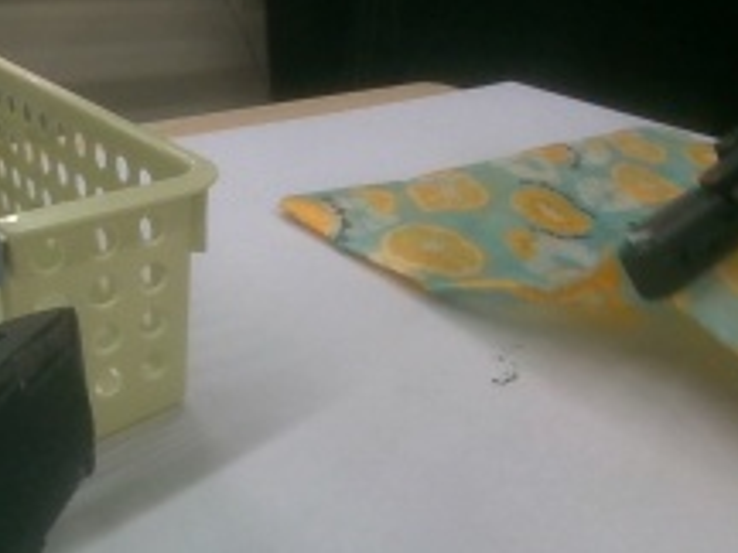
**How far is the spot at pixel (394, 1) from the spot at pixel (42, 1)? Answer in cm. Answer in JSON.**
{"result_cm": 71.2}

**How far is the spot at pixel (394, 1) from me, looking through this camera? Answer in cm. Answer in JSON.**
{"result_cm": 141.6}

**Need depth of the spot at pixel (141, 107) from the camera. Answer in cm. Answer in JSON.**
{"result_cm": 176.4}

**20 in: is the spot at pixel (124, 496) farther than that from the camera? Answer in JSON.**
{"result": false}

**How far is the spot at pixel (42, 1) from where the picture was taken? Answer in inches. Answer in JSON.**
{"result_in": 58.8}

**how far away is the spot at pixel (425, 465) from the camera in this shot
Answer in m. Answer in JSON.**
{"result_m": 0.232}

